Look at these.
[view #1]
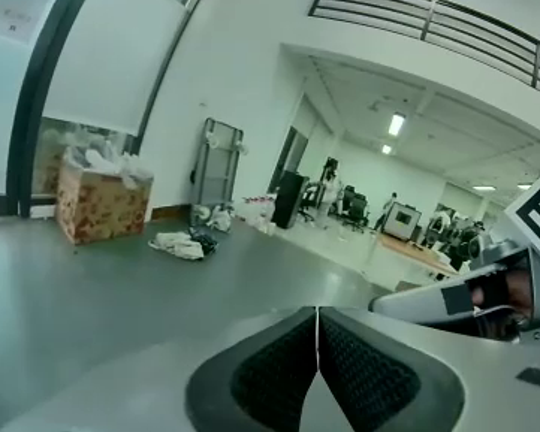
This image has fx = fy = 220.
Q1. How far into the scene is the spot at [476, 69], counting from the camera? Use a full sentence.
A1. The camera is separated from the spot at [476, 69] by 1.65 meters.

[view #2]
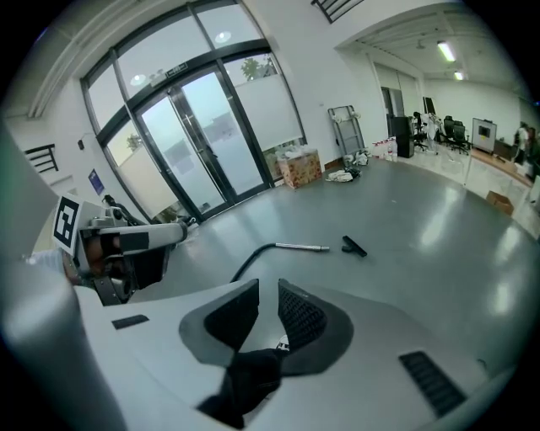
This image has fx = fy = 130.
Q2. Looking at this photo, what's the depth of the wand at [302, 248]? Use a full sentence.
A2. The wand at [302, 248] lies at roughly 1.09 meters from the camera.

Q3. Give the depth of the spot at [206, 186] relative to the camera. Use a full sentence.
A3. The range from the camera to the spot at [206, 186] is 2.09 meters.

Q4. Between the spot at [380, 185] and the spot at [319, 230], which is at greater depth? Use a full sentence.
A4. Comparing how far the spot at [380, 185] and the spot at [319, 230] are from the camera, the farther is the spot at [380, 185].

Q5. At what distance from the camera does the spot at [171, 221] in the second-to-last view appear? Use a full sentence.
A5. The photo places the spot at [171, 221] in the second-to-last view at a depth of 2.36 meters.

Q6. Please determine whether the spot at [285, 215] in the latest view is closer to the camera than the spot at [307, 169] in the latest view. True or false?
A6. true

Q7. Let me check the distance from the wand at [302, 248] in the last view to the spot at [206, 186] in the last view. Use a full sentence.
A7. The real-world distance between the wand at [302, 248] in the last view and the spot at [206, 186] in the last view is approximately 1.92 meters.

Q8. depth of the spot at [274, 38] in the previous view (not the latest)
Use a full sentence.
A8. Relative to the camera, the spot at [274, 38] in the previous view (not the latest) sits at a depth of 2.45 meters.

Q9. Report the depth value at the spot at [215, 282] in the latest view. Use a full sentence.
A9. The spot at [215, 282] in the latest view sits 1.09 meters from the camera.

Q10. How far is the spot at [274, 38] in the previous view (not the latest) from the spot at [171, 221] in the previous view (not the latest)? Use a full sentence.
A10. Measured in 3D, the distance from the spot at [274, 38] in the previous view (not the latest) to the spot at [171, 221] in the previous view (not the latest) is 2.57 meters.

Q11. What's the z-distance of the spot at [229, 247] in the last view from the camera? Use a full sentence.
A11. Along the camera's viewing axis, the spot at [229, 247] in the last view is 1.46 meters out.

